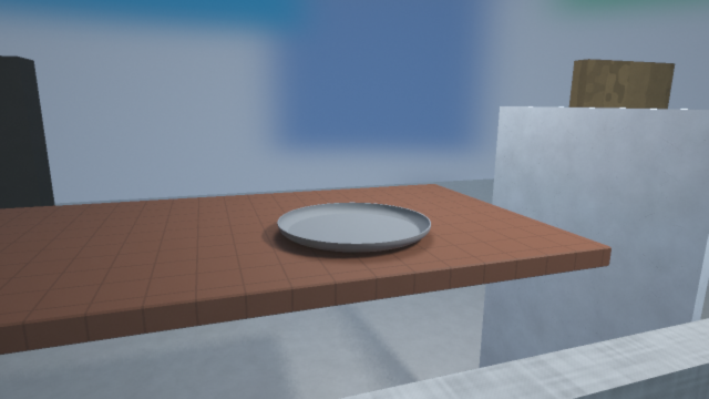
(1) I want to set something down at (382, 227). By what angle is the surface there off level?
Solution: about 0 degrees
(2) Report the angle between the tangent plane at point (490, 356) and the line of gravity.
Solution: about 0 degrees
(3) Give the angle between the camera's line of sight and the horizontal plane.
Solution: about 13 degrees
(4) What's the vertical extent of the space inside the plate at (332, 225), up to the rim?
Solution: about 1.6cm
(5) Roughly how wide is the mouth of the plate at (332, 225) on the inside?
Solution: about 22.8cm
